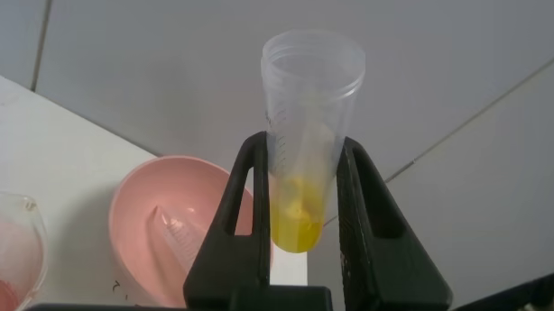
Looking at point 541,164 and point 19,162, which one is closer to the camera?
point 19,162

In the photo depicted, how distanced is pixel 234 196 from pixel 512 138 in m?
0.36

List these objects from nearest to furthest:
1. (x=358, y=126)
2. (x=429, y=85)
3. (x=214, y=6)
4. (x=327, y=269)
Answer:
1. (x=214, y=6)
2. (x=429, y=85)
3. (x=358, y=126)
4. (x=327, y=269)

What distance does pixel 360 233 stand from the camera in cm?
8.1

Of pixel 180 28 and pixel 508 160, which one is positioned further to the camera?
pixel 508 160

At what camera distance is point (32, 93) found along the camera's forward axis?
31.1 cm

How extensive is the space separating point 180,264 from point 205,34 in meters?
0.22

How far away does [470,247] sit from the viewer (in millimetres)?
455

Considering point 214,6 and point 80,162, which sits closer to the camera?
point 214,6

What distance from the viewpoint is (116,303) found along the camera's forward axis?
0.794 ft

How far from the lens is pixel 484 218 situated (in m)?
0.41

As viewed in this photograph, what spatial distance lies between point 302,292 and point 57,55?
343 millimetres

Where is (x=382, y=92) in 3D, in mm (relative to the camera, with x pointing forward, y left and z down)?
(300, -108, -65)

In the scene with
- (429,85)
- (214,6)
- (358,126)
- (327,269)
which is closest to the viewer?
(214,6)

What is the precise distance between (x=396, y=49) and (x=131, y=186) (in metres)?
0.26

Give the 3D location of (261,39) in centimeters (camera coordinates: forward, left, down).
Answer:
(27.3, 1.5, -10.8)

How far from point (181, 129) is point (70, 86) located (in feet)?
0.40

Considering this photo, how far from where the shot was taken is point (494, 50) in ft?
0.87

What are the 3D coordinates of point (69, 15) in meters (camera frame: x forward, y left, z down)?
(0.267, 0.191, -0.128)

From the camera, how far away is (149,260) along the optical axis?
10.07 inches

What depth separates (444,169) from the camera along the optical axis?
35.9cm

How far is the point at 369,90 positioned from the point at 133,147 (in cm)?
27.6

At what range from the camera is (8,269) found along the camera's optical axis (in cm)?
21.0
